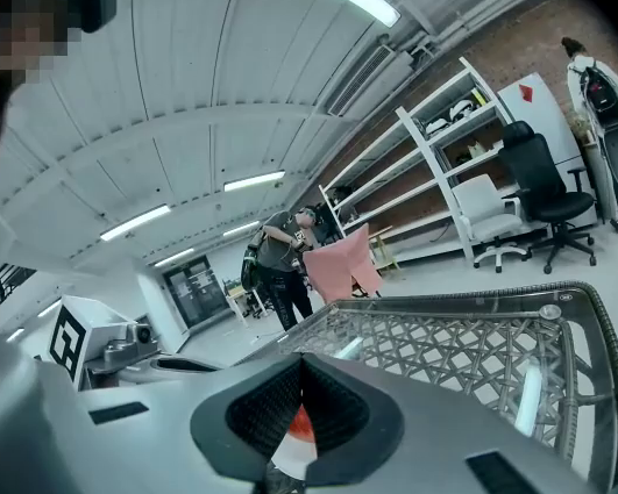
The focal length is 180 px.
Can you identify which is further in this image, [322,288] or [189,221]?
[189,221]

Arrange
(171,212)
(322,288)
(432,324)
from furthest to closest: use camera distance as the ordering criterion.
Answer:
(171,212) → (322,288) → (432,324)

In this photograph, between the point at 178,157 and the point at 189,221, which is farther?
the point at 189,221

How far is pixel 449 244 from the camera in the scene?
6.815ft

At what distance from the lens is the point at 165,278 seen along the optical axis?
4.437 metres

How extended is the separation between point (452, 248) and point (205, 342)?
5.193 metres

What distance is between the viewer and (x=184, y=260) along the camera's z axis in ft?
14.959

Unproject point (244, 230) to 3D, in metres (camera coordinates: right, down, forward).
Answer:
(-1.942, -0.519, 5.173)

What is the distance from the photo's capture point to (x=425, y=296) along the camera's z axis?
32.4 centimetres

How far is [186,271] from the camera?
4565 millimetres

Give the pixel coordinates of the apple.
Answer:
(297, 426)

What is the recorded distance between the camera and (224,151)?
252.9 cm

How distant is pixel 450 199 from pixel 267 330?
3.383 m

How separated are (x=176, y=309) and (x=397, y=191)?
6488 mm

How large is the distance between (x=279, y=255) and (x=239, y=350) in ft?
6.618

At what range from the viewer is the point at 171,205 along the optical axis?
2887 mm

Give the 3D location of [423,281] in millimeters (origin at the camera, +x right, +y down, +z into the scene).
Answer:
(1368, 390, 1875)

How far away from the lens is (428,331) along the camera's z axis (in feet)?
0.782
